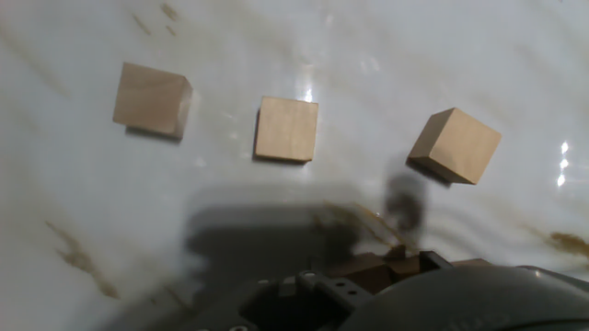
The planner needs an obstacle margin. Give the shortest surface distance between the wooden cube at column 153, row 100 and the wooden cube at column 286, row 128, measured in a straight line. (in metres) 0.037 metres
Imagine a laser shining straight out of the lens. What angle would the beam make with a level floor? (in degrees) 85°
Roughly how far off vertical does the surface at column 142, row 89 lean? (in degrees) 89°
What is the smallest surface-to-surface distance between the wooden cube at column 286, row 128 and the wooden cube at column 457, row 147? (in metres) 0.058 metres
